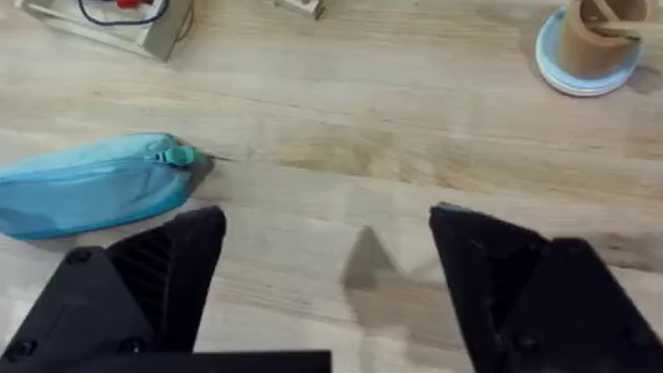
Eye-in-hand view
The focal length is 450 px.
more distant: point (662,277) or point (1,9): point (1,9)
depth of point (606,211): 37.3 centimeters
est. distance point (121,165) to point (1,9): 36.0 centimeters
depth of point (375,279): 40.4 centimeters
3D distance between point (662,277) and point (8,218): 58.3 centimeters
